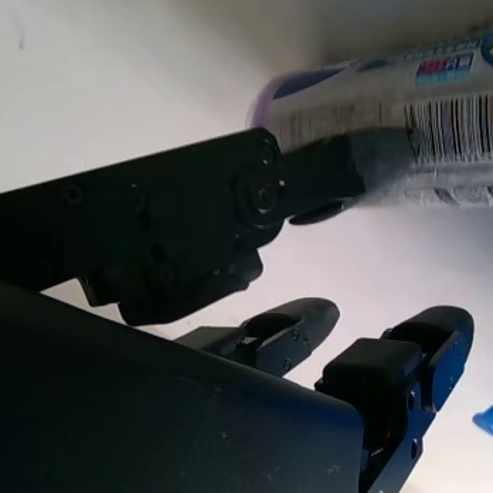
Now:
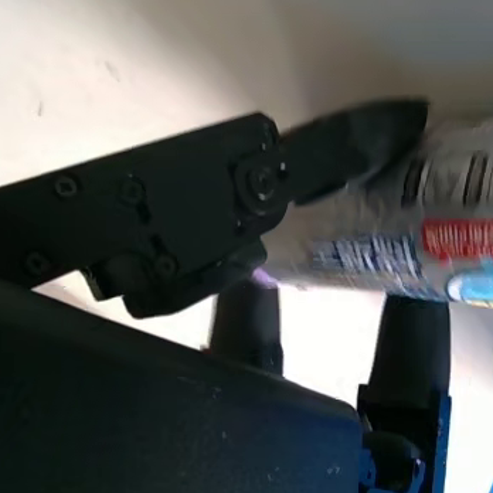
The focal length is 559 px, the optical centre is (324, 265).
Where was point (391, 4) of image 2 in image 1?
out of view
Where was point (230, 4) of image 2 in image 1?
out of view
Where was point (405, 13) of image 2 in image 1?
out of view
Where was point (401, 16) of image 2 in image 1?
out of view
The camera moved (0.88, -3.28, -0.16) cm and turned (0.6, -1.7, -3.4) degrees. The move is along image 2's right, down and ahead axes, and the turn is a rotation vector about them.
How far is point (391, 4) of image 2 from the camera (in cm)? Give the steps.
In image 1: out of view, so can't triangulate
Depth ≈ 13.9 cm
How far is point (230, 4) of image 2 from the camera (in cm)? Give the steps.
In image 1: out of view, so can't triangulate
Depth ≈ 16.3 cm
